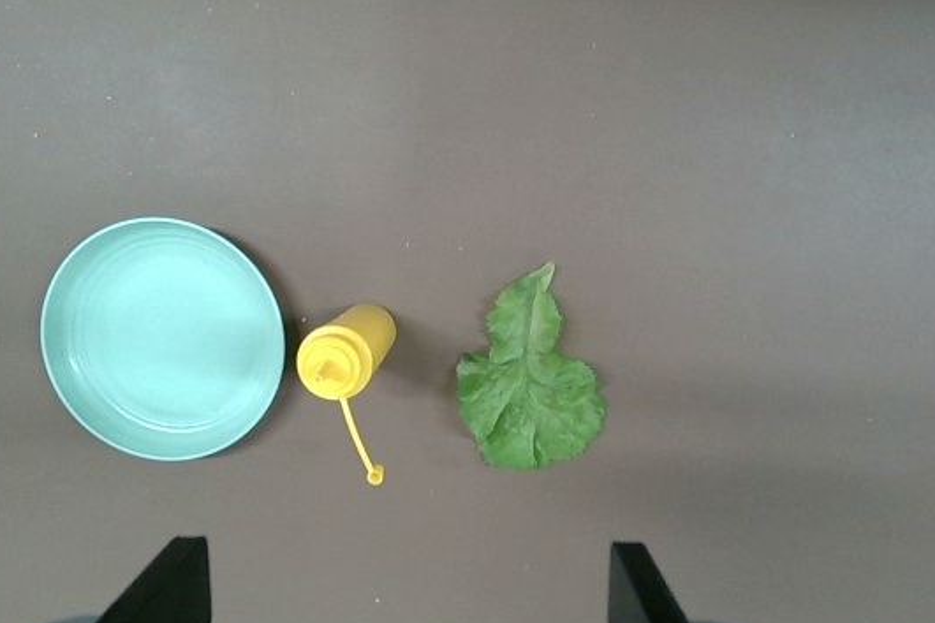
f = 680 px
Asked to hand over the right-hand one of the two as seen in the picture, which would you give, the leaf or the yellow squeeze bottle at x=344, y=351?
The leaf.
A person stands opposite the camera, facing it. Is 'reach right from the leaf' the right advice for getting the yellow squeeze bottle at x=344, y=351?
Yes.
